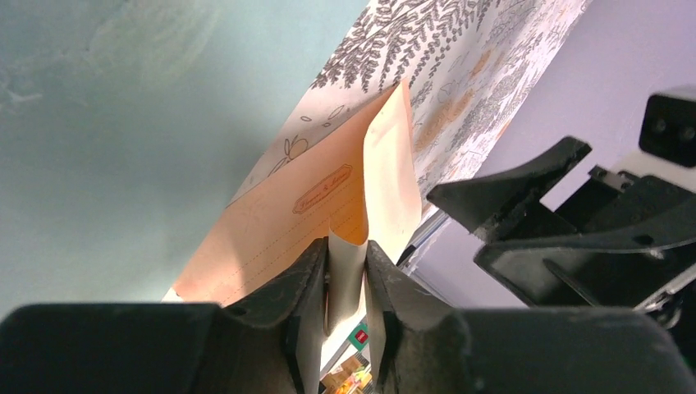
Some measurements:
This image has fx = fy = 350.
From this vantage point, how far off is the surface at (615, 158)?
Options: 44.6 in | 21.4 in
21.4 in
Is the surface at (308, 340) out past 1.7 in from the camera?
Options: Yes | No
Yes
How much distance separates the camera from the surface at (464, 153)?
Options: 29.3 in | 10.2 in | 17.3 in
17.3 in
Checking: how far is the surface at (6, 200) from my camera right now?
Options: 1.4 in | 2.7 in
2.7 in
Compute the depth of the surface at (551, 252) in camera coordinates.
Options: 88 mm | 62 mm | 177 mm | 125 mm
177 mm
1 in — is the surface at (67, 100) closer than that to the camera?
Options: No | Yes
No
